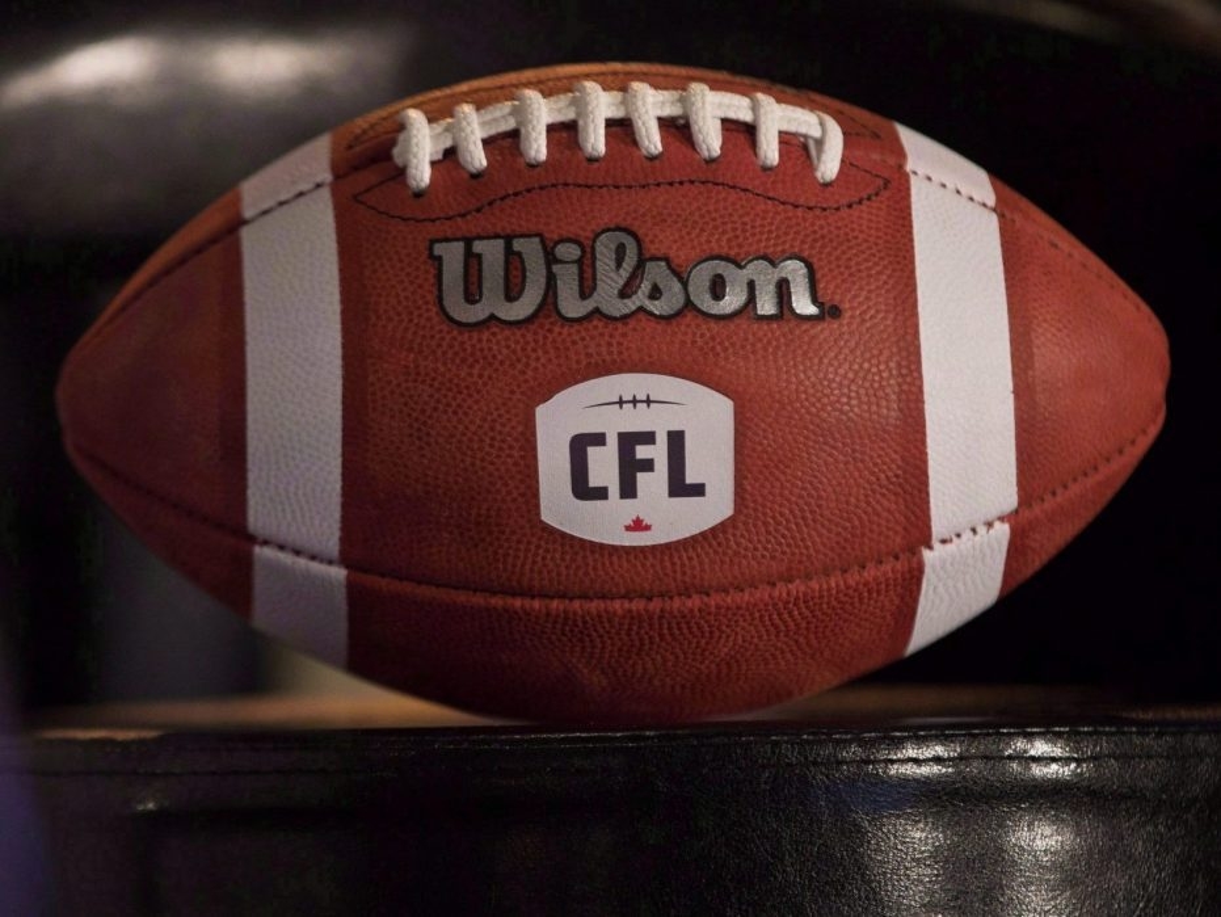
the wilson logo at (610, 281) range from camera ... 53 cm.
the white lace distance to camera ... 54 cm.
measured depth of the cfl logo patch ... 52 cm.
